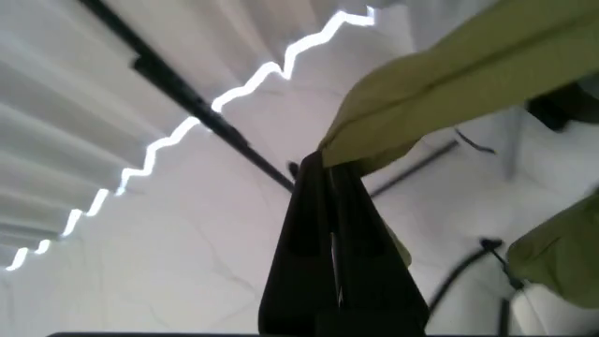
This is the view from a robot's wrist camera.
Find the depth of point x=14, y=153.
Approx. 1.121 m
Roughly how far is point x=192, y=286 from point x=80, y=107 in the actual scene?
Approx. 0.824 m
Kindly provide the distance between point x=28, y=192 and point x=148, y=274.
Approx. 0.632 m
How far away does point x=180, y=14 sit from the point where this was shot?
Approx. 1.056 m
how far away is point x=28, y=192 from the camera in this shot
Approx. 1.268 m
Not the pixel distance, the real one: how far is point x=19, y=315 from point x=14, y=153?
Approx. 0.803 m
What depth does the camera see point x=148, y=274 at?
Approx. 1.210 m
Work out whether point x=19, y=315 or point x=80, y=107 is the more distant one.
Point x=19, y=315
